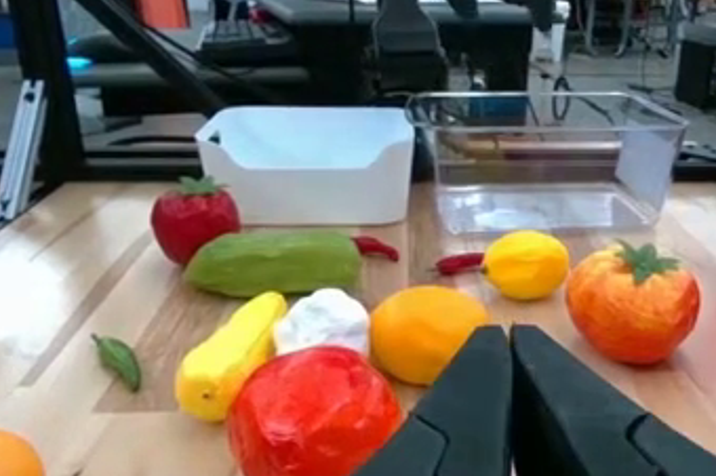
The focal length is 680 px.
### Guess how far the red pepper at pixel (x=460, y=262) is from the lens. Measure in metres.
Estimated at 0.542 metres.

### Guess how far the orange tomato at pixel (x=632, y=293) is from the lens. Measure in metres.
Estimated at 0.402 metres.

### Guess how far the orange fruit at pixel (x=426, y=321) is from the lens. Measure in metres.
Estimated at 0.384 metres.

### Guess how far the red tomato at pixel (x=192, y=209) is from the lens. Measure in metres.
Estimated at 0.508 metres.

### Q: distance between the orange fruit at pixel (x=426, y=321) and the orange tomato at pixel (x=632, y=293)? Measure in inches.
Somewhere around 4.8 inches.

